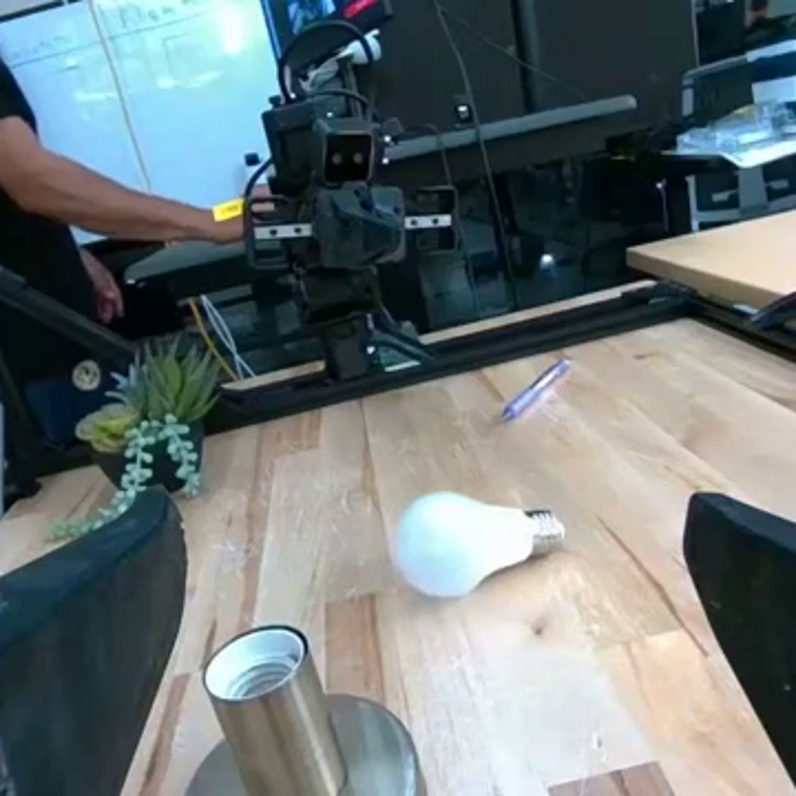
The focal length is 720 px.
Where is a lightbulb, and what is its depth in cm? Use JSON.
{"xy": [467, 538], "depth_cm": 39.4}
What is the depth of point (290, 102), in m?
0.619
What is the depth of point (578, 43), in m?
1.760
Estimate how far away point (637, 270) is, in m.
1.084
